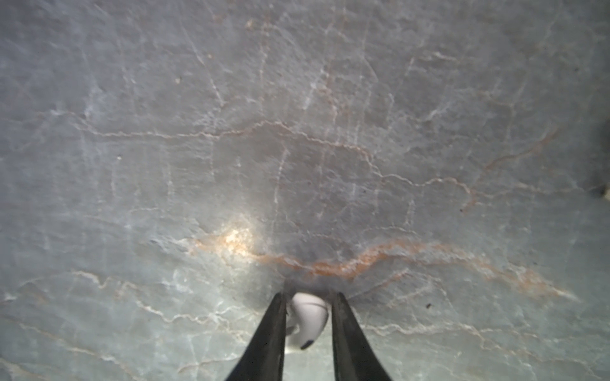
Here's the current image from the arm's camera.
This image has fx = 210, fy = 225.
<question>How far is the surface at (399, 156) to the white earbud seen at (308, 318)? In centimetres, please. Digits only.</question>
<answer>7.7</answer>
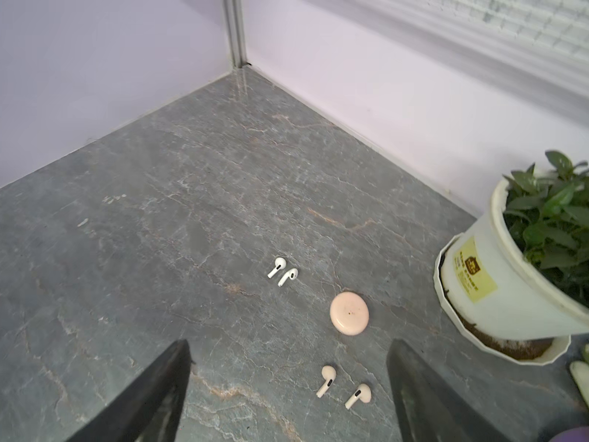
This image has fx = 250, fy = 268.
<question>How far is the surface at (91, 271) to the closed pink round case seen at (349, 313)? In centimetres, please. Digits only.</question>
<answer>36.7</answer>
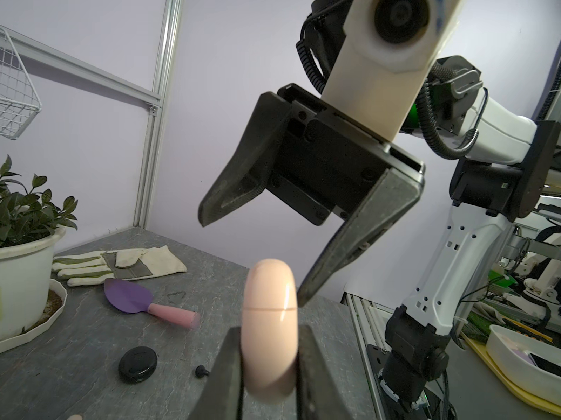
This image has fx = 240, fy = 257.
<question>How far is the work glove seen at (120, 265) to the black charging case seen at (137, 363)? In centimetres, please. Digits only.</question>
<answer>27.2</answer>
